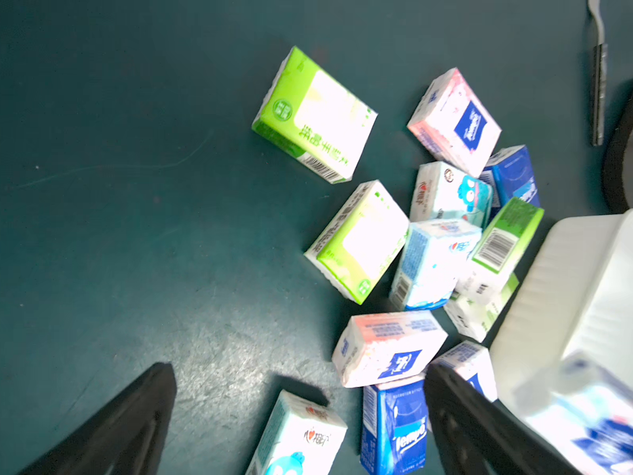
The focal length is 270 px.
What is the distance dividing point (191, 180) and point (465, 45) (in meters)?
0.273

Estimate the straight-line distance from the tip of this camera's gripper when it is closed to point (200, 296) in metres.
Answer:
0.107

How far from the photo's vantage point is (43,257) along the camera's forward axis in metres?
0.139

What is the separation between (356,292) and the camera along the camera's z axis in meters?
0.194

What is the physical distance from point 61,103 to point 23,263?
0.278ft

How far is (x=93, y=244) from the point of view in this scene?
0.485 feet

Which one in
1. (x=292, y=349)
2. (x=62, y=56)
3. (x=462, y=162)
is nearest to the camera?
(x=62, y=56)

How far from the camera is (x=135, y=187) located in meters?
0.154

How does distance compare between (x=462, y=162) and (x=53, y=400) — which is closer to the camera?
(x=53, y=400)

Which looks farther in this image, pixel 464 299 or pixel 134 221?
pixel 464 299

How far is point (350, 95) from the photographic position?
17.9 cm

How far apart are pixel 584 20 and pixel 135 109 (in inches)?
19.51

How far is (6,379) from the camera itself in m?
0.136

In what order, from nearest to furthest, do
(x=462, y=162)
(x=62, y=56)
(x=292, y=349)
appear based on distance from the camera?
1. (x=62, y=56)
2. (x=292, y=349)
3. (x=462, y=162)

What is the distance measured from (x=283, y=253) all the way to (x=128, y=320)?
0.105 m

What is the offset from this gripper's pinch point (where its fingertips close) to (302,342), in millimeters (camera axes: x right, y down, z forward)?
(-6, 28, 112)

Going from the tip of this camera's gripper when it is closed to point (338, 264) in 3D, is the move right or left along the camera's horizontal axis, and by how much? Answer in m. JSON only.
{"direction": "right", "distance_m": 0.020}

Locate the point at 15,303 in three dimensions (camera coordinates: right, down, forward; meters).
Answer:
(-0.163, 0.033, 0.135)

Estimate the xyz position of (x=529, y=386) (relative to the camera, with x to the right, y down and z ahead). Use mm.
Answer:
(207, 135, 274)

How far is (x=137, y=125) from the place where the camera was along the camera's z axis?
15.2 cm

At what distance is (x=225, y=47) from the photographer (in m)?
0.169

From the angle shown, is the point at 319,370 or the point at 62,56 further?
the point at 319,370

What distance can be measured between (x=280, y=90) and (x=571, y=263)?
12.58 inches

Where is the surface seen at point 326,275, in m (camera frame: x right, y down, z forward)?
(0.007, 0.026, 0.200)

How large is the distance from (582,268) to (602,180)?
18.2 centimetres

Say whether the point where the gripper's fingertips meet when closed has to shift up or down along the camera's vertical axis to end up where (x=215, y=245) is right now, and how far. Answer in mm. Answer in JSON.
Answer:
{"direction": "up", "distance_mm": 43}

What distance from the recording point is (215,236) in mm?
175
